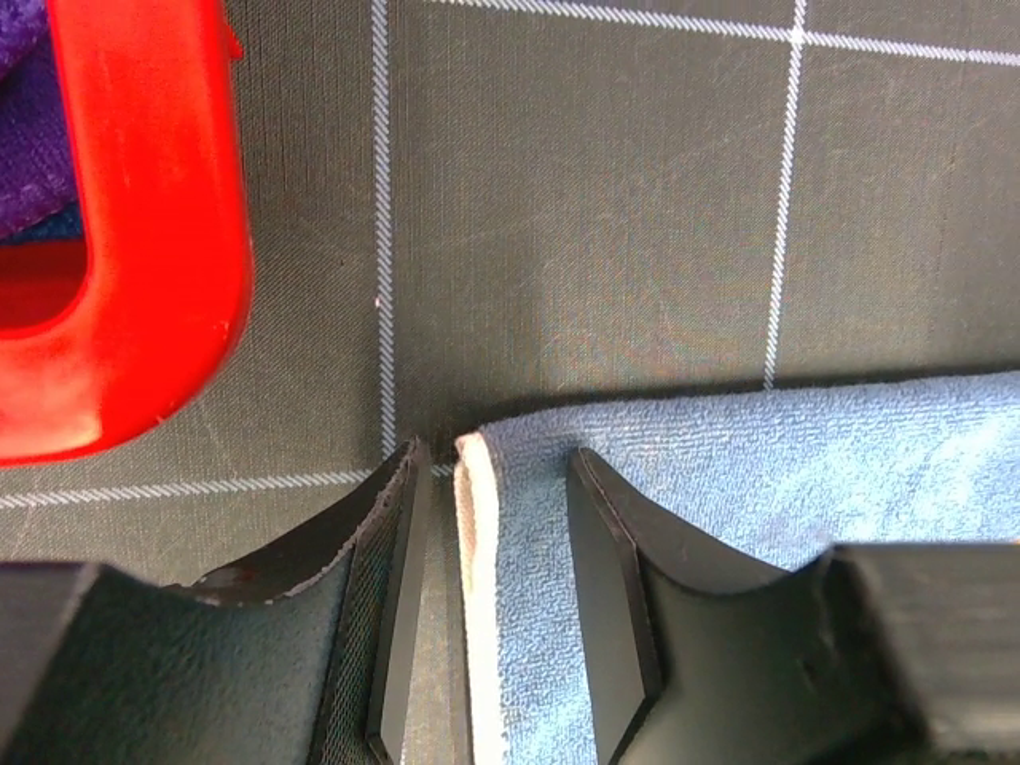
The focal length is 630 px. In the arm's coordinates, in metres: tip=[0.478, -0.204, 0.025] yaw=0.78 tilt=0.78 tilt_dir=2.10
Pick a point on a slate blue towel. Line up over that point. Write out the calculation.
Slate blue towel: at (788, 474)
Spot straight below the gripper: (497, 462)
Offset right in the image ≈ 0.082 m
Offset up in the image ≈ -0.008 m
Image right, in the arm's axes = (cos(yaw), sin(yaw)) = (cos(0.78), sin(0.78)) = (0.711, 0.703)
Image up, in the arm's axes = (-sin(yaw), cos(yaw)) = (-0.703, 0.711)
Move = offset right × image right + offset up × image up = 0.082 × (0.711, 0.703) + (-0.008) × (-0.703, 0.711) = (0.064, 0.052) m
New position = tip + move = (0.478, -0.204) + (0.064, 0.052) = (0.542, -0.152) m
Distance to move = √(0.064² + 0.052²) = 0.082 m
Lined up before the move (within 0.02 m)? 0.082 ≥ 0.02, so no
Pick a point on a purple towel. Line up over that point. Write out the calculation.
Purple towel: at (37, 174)
Spot straight below the gripper: (497, 462)
Offset right in the image ≈ -0.082 m
Offset up in the image ≈ 0.058 m
Image right, in the arm's axes = (cos(yaw), sin(yaw)) = (cos(0.78), sin(0.78)) = (0.711, 0.703)
Image up, in the arm's axes = (-sin(yaw), cos(yaw)) = (-0.703, 0.711)
Move = offset right × image right + offset up × image up = -0.082 × (0.711, 0.703) + 0.058 × (-0.703, 0.711) = (-0.099, -0.016) m
New position = tip + move = (0.478, -0.204) + (-0.099, -0.016) = (0.379, -0.220) m
Distance to move = √((-0.099)² + (-0.016)²) = 0.100 m
Lined up before the move (within 0.02 m)? 0.100 ≥ 0.02, so no
